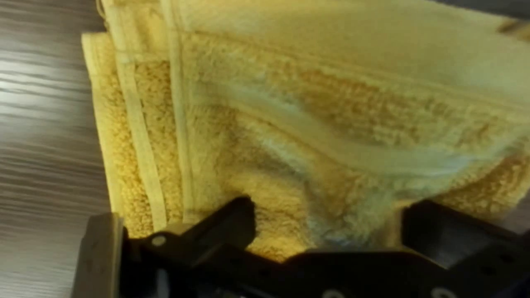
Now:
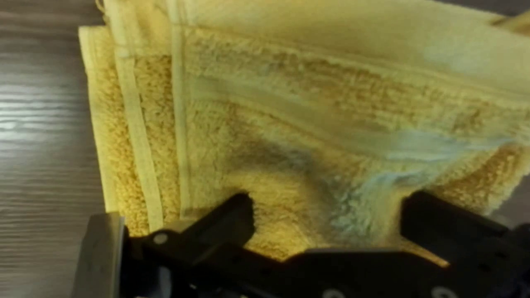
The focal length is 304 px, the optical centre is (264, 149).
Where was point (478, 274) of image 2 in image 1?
on the gripper
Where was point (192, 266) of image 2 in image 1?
on the gripper
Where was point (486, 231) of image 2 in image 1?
on the gripper
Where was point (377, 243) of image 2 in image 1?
out of view
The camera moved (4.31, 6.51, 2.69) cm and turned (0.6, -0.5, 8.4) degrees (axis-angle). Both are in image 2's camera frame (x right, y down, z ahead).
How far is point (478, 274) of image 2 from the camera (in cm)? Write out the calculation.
In image 1: it moves with the camera, so can't triangulate
Depth by eye ≈ 7.4 cm
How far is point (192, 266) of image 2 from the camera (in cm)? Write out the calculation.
In image 1: it moves with the camera, so can't triangulate
Depth by eye ≈ 8.5 cm
